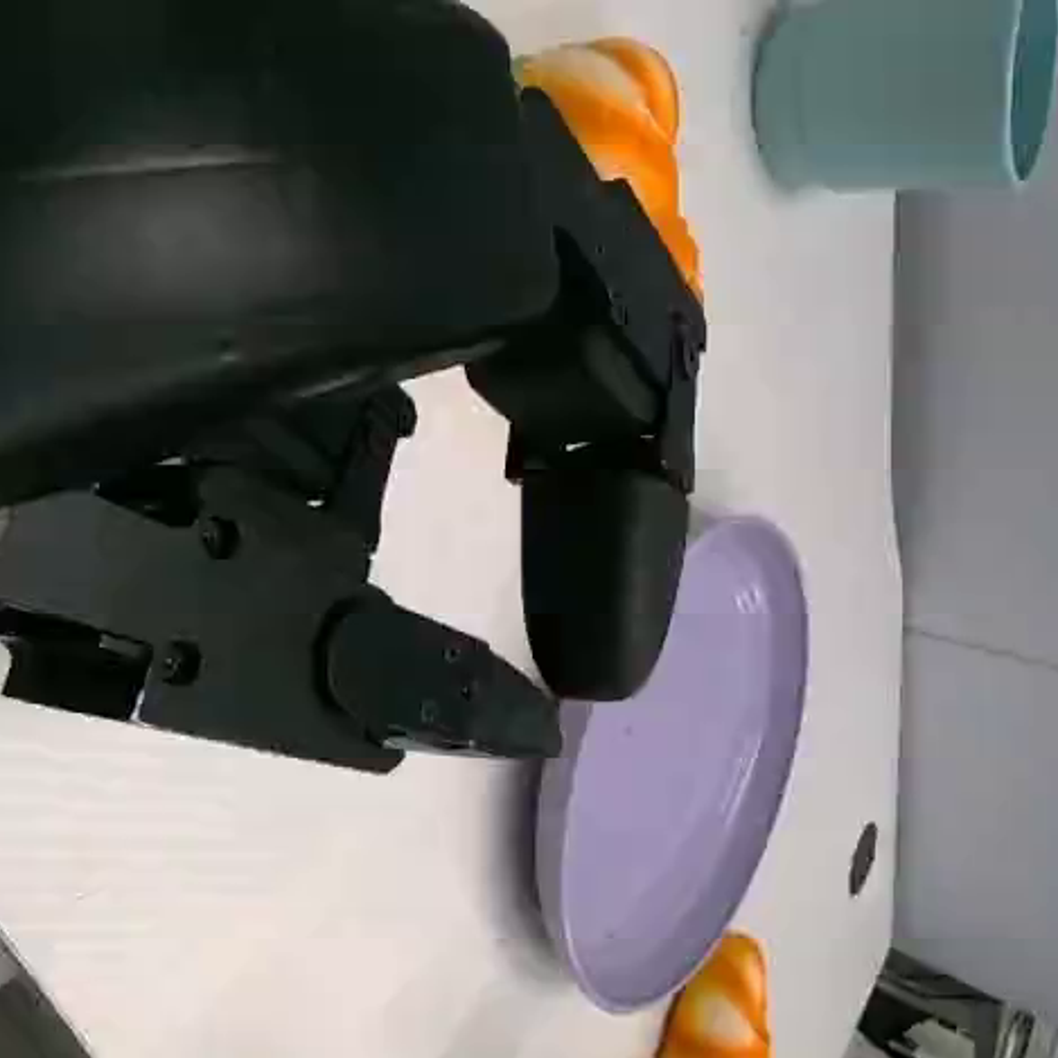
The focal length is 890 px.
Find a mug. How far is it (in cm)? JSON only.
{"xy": [878, 91], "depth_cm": 28.7}
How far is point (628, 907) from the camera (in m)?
0.36
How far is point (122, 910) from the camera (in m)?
0.19
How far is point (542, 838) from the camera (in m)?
0.28
